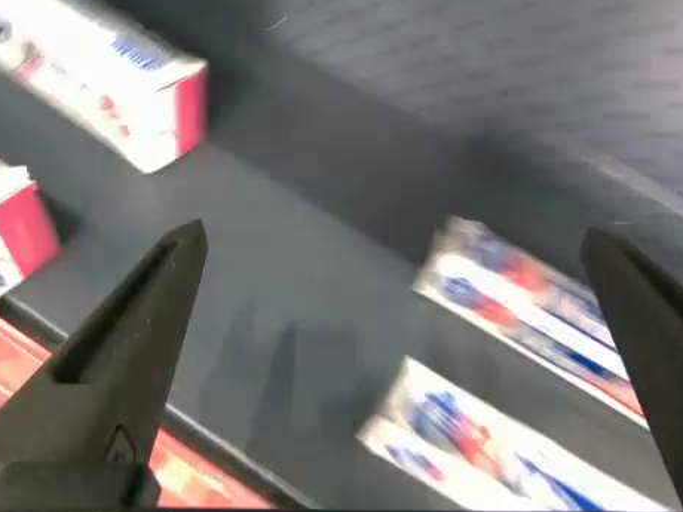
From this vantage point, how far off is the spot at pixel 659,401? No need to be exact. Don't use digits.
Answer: four inches
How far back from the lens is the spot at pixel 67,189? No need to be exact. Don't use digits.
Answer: twelve inches
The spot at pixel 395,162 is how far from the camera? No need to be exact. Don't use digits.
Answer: fifteen inches
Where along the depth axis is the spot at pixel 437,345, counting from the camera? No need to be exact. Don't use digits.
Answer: twelve inches
